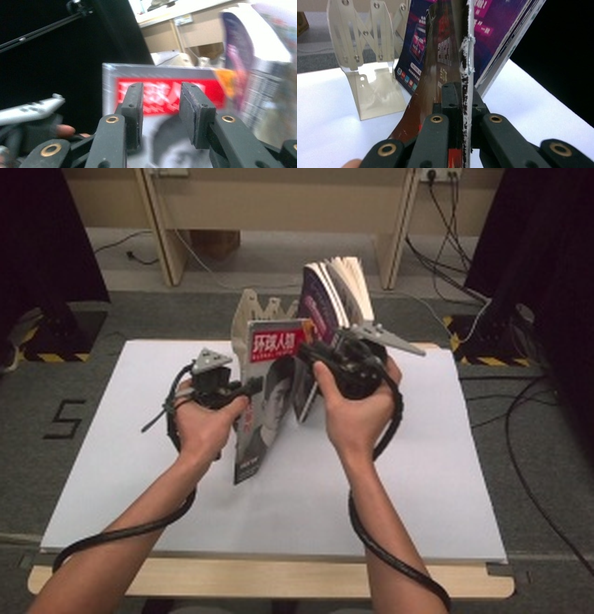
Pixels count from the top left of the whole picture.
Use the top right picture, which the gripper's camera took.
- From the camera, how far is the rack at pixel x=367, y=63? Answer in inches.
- About 14 in from the camera.
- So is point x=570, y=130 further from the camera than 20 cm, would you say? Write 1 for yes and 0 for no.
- 1
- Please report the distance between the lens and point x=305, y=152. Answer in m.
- Around 0.22 m.
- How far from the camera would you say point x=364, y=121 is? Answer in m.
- The camera is 0.27 m from point x=364, y=121.
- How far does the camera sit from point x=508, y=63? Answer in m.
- I'd say 0.53 m.
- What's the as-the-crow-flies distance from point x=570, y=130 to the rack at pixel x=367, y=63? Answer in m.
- That's roughly 0.51 m.
